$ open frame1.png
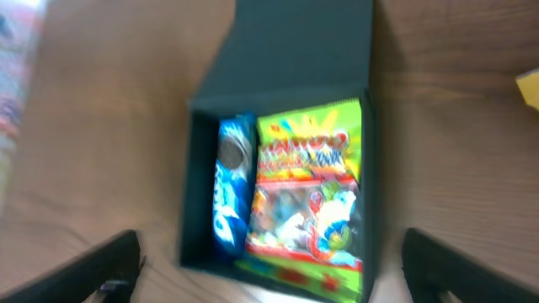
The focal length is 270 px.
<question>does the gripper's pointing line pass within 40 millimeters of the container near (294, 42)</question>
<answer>Nope.</answer>
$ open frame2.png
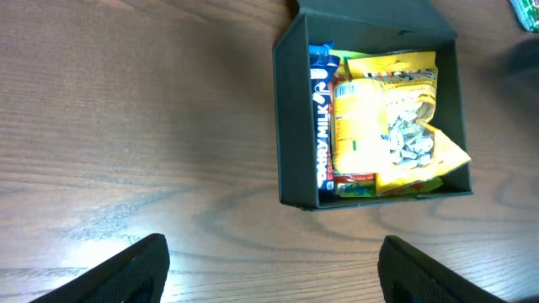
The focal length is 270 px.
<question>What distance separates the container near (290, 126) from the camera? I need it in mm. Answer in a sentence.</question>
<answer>The container near (290, 126) sits about 284 millimeters away.</answer>
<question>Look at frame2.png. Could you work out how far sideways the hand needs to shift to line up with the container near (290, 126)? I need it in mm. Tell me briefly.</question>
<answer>About 19 millimeters to the right, I think.</answer>
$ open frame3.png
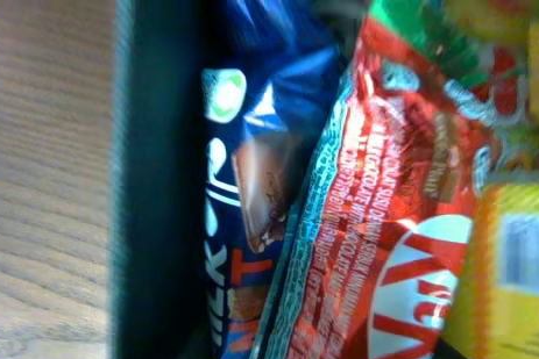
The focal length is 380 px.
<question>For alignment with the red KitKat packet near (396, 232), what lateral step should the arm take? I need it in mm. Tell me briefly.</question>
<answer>17 millimeters to the right, roughly.</answer>
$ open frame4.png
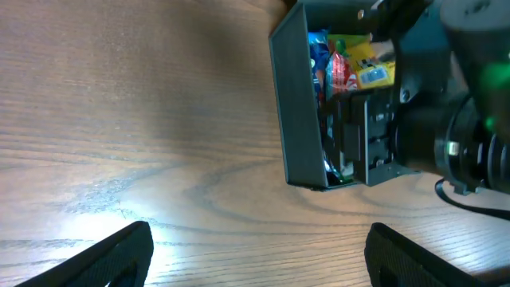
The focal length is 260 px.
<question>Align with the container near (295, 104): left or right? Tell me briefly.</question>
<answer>Going by the photo, right.</answer>
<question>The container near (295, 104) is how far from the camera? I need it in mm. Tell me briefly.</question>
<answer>275 millimeters from the camera.</answer>
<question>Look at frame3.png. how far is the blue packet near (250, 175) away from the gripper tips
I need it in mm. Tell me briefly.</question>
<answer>Around 46 millimeters, I'd say.</answer>
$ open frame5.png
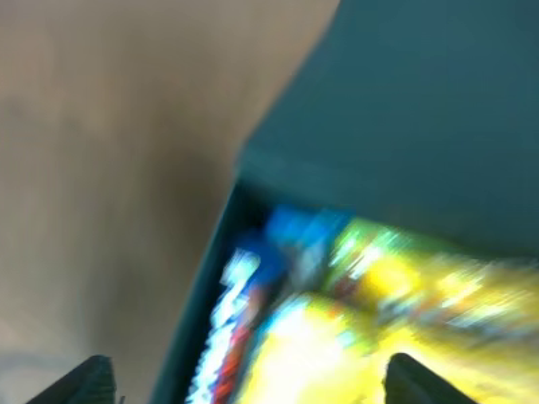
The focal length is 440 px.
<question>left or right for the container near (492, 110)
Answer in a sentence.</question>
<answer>For the container near (492, 110), it's right.</answer>
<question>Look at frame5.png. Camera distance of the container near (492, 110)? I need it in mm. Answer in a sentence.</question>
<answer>It's 278 millimeters away.</answer>
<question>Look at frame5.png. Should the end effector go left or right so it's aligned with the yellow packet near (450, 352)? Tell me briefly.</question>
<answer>Right, I think.</answer>
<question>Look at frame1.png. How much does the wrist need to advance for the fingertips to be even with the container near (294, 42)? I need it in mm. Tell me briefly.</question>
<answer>261 millimeters forward.</answer>
